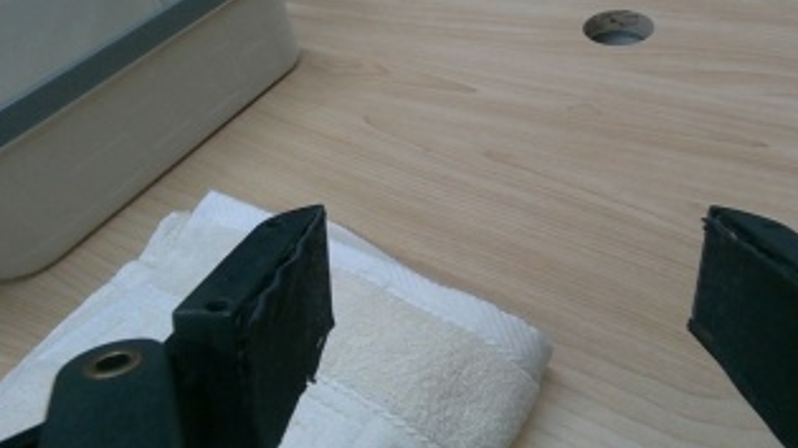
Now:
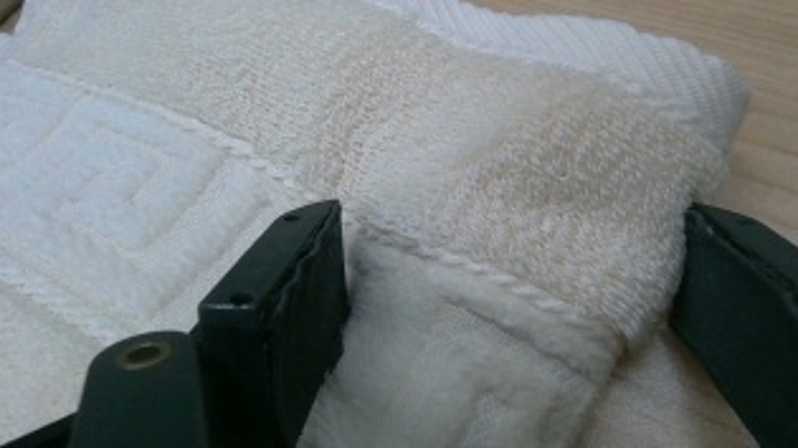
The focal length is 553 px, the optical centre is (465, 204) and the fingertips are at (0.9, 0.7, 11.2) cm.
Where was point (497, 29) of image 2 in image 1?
[431, 294]
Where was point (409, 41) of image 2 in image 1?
[384, 299]
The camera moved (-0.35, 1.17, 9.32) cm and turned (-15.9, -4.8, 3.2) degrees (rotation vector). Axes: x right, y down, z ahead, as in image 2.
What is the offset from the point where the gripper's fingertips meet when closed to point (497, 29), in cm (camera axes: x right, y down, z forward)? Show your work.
In image 1: (431, 294)
Lens distortion: small
Without the rotation = (431, 294) rotated by (15.9, 4.8, -3.2) degrees = (478, 140)
Parallax in y = 140 − 29 = 111 px
Pixels from centre = 140 − 204 = -64 px
Depth = (focal length × move down − pixels from centre × move ahead) ÷ parallax = (553 × 1.17 − (-64) × 9.32) ÷ 111 = (647.01 − (-596.48)) ÷ 111 = 1243.49 ÷ 111 = 11.2 cm
Right of the camera = (x − centre x) × depth ÷ focal length = (497 − 465) × 11.2 ÷ 553 = 0.6 cm
Down from the camera = (y − centre y) × depth ÷ focal length = (29 − 204) × 11.2 ÷ 553 = -3.5 cm
Offset = (right, down, depth) − fingertips = (0.6, -3.5, 11.2) − (0.9, 0.7, 11.2) = (-0.3, -4.2, 0.0) cm
Is that point where the fingertips would close? no
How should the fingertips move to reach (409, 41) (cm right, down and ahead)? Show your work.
In image 1: (384, 299)
Lens distortion: small
Without the rotation = (384, 299) rotated by (15.9, 4.8, -3.2) degrees = (433, 147)
Parallax in y = 147 − 41 = 106 px
Pixels from centre = 147 − 204 = -57 px
Depth = (focal length × move down − pixels from centre × move ahead) ÷ parallax = (553 × 1.17 − (-57) × 9.32) ÷ 106 = (647.01 − (-531.24)) ÷ 106 = 1178.25 ÷ 106 = 11.1 cm
Right of the camera = (x − centre x) × depth ÷ focal length = (409 − 465) × 11.1 ÷ 553 = -1.1 cm
Down from the camera = (y − centre y) × depth ÷ focal length = (41 − 204) × 11.1 ÷ 553 = -3.3 cm
Offset = (right, down, depth) − fingertips = (-1.1, -3.3, 11.1) − (0.9, 0.7, 11.2) = (-2.0, -4.0, -0.1) cm
Is that point where the fingertips would close? no
